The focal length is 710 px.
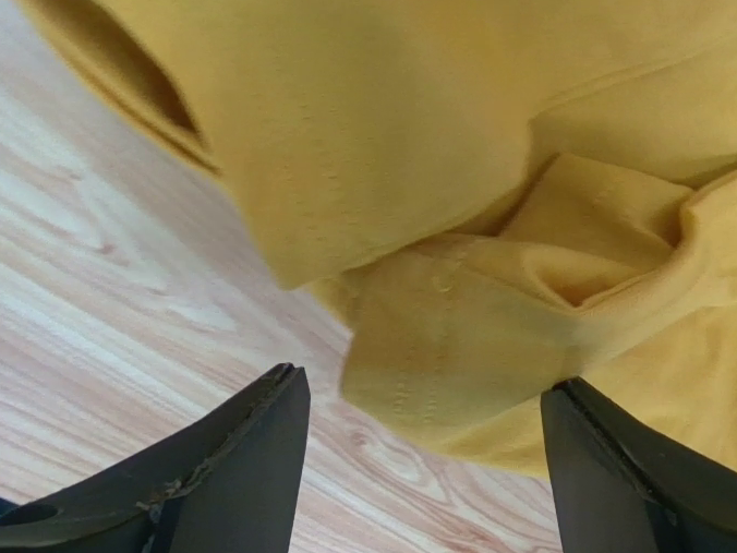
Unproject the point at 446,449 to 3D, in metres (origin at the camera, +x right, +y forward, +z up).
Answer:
(0.018, 0.155, -0.039)

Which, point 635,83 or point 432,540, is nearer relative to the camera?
point 635,83

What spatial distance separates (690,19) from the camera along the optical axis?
147mm

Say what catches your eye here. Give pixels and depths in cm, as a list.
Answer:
- crumpled hem (472, 335): 14.0 cm

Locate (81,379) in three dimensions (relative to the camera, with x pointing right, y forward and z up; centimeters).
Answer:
(-7.0, 17.7, -2.5)

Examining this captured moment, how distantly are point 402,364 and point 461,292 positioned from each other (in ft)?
0.071

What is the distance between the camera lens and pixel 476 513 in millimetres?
230

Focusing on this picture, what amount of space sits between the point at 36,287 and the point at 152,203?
34 mm

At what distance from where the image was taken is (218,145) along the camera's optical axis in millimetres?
129

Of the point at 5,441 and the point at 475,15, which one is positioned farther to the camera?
the point at 5,441

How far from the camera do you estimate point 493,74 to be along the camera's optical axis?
0.431ft

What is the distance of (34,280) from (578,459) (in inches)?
4.80

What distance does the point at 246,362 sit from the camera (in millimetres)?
182

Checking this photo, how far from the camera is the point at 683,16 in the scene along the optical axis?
0.480ft

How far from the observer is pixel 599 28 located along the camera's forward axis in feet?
0.476

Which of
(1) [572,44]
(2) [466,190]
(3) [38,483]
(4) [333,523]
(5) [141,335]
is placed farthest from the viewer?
(4) [333,523]

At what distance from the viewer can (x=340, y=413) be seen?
19.6 centimetres

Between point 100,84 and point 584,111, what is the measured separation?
0.323ft
